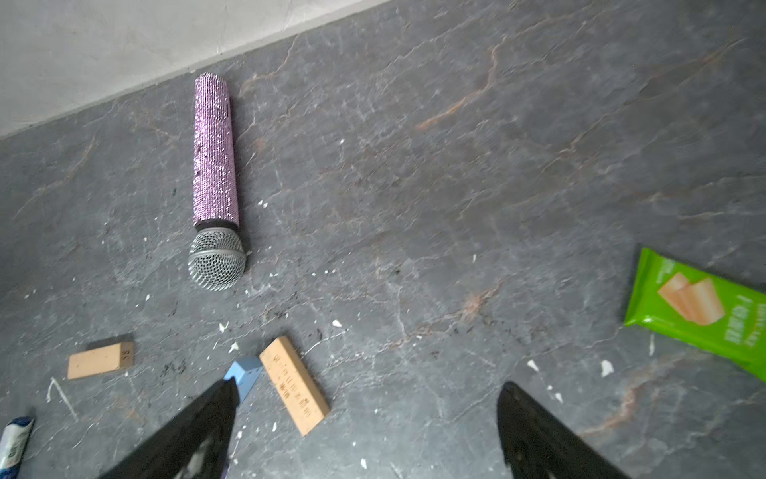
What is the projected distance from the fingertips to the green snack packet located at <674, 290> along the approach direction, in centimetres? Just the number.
8.3
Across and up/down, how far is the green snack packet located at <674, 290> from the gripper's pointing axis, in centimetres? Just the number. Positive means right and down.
20.9, 2.2
